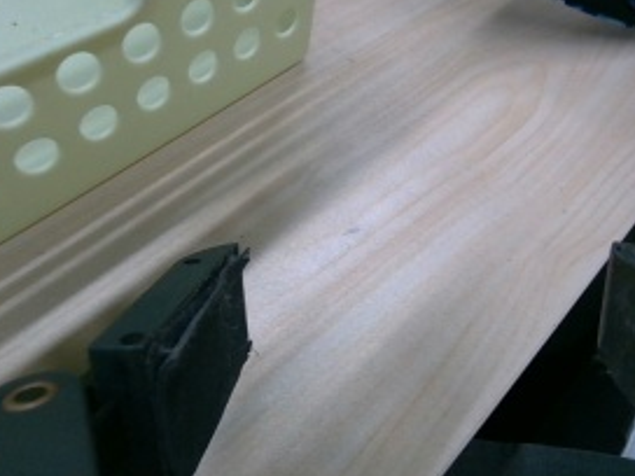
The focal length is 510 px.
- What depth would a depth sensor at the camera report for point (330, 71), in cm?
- 17.2 cm
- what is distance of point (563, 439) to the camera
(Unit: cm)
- 18.7 cm
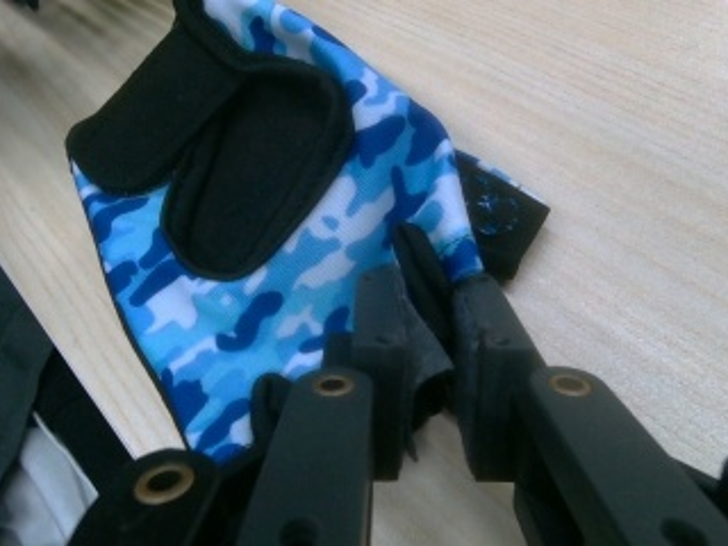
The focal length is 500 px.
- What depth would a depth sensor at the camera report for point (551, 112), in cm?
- 12.9 cm
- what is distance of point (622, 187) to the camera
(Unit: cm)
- 11.6 cm
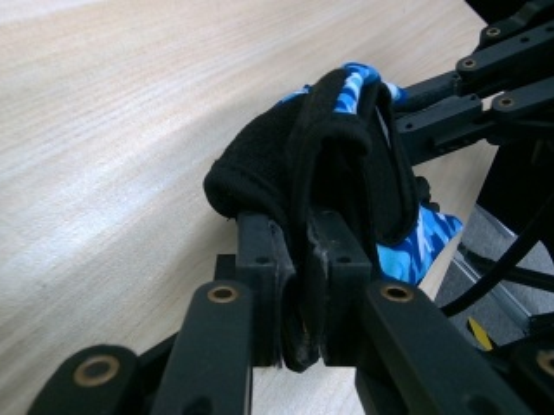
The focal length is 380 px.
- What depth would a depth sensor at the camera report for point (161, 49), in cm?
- 15.6 cm
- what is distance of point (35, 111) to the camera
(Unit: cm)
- 11.6 cm
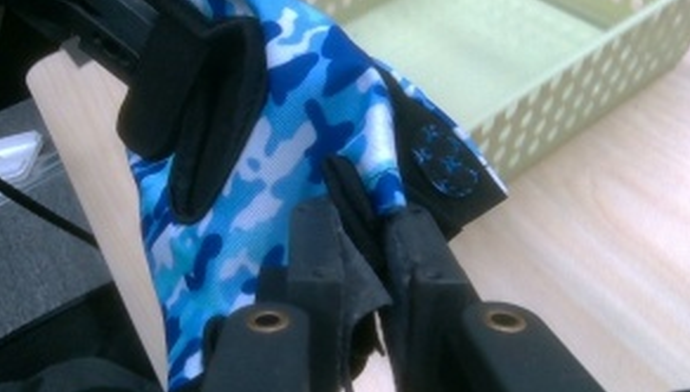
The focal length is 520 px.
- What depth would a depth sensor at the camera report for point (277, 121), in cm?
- 12.5 cm
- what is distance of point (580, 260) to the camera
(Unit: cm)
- 26.9 cm
